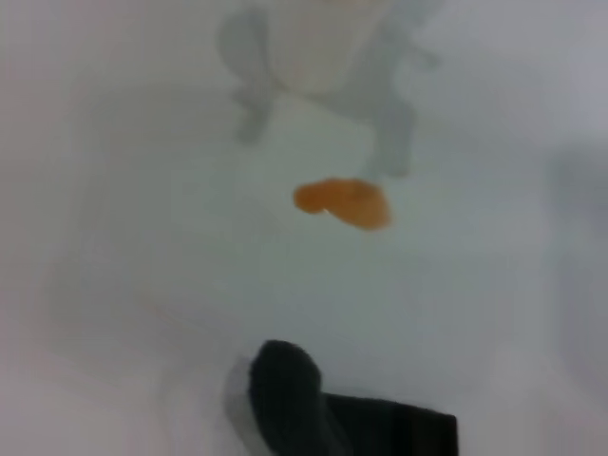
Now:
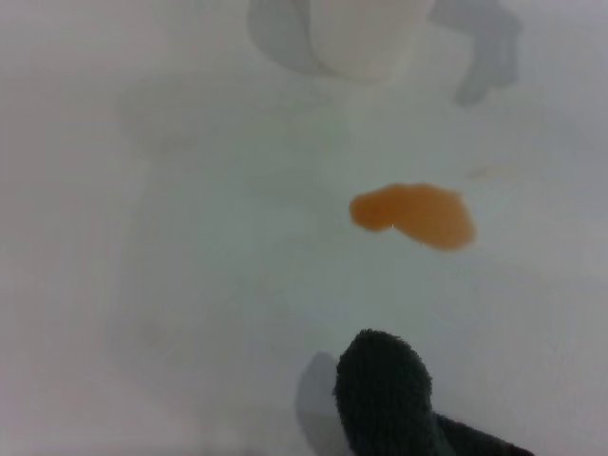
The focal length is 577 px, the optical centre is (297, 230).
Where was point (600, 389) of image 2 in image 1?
[479, 338]
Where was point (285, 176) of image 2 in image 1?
[243, 167]
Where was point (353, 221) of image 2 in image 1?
[294, 205]
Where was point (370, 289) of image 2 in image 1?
[306, 257]
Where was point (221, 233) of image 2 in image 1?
[189, 209]
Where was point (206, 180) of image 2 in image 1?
[178, 167]
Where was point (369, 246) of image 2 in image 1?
[307, 224]
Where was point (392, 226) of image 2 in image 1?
[326, 210]
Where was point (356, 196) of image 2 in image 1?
[299, 185]
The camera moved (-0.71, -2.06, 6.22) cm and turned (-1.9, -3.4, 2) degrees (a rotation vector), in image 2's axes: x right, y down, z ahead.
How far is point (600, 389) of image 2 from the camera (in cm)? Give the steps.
Match in image 1: (479, 338)
Lens distortion: small
With the camera's turn undone = (479, 338) rotated by (1.9, 3.4, -2) degrees = (520, 313)
Parallax in x = 520 − 600 = -80 px
Pixels from centre = 520 − 297 = 223 px
Depth = (focal length × move right − pixels from centre × move ahead) ÷ parallax = (577 × (-0.71) − 223 × 6.22) ÷ (-80) = (-409.67 − 1387.06) ÷ (-80) = -1796.73 ÷ (-80) = 22.5 cm
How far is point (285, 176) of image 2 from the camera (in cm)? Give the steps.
Match in image 1: (243, 167)
Lens distortion: small
With the camera's turn undone = (243, 167) rotated by (1.9, 3.4, -2) degrees = (275, 149)
Parallax in y = 149 − 176 = -27 px
Pixels from centre = 149 − 230 = -81 px
Depth = (focal length × move down − pixels from centre × move ahead) ÷ parallax = (577 × (-2.06) − (-81) × 6.22) ÷ (-27) = (-1188.62 − (-503.82)) ÷ (-27) = -684.8 ÷ (-27) = 25.4 cm
